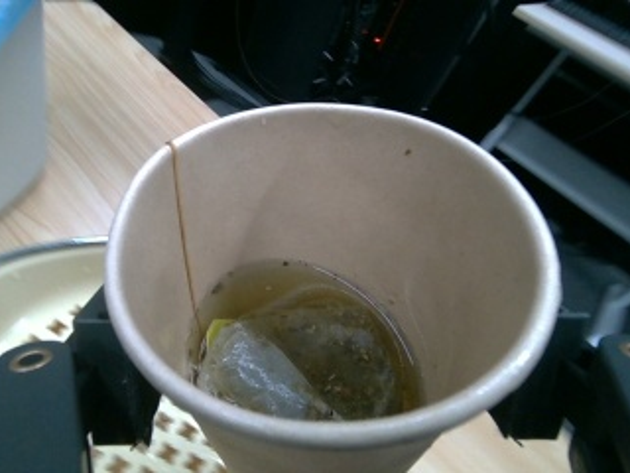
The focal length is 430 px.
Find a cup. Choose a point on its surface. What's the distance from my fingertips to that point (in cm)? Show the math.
Where the fingertips would meet: at (306, 261), depth ≈ 11.2 cm
Cup: at (347, 188), depth ≈ 9.8 cm
Ahead = object depth - fingertip depth = 9.8 - 11.2 = -1.4 cm
Right of the fingertips ≈ 0.8 cm
Down from the fingertips ≈ -1.8 cm
Total distance = sqrt(ahead^2 + right^2 + down^2) = sqrt((-1.4)^2 + 0.8^2 + (-1.8)^2) = 2.4 cm
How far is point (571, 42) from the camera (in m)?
1.205
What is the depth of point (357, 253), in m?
0.115
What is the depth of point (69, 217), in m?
0.354
